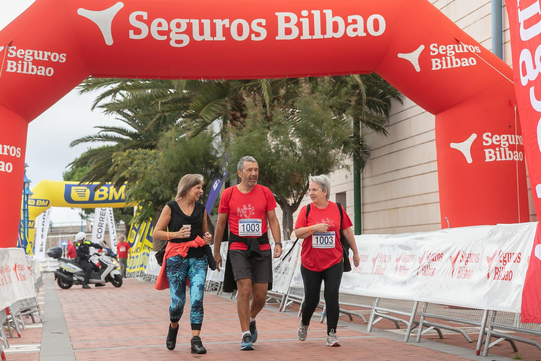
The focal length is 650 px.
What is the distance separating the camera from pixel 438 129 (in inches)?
410

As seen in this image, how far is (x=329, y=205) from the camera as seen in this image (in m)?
7.09

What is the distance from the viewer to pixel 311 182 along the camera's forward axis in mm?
7074

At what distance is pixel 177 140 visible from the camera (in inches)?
858

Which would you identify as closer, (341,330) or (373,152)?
(341,330)

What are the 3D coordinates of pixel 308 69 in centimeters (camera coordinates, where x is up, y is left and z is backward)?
(174, -60, -1018)

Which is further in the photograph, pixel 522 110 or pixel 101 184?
pixel 101 184

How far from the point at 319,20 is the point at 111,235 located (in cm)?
3513

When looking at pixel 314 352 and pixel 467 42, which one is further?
pixel 467 42

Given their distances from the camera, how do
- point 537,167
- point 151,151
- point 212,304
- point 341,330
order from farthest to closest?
point 151,151 > point 212,304 > point 341,330 > point 537,167

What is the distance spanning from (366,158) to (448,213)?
7.51 m

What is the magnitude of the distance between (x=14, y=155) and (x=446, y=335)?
6465mm

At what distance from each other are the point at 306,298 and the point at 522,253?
2.27 m

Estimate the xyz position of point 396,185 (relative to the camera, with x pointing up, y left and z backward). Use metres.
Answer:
(-0.12, -3.15, -16.27)

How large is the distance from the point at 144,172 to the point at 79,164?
801 cm

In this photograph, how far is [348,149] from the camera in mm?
16188

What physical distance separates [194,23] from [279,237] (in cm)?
439

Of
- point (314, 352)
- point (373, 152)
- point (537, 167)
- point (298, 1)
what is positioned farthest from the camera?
point (373, 152)

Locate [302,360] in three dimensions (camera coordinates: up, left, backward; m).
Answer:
(-1.64, -0.30, -5.93)

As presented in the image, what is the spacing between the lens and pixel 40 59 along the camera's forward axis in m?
9.41

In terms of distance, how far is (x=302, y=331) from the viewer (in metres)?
7.08

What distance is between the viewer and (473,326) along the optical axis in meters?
8.47

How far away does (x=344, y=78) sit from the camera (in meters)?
16.4
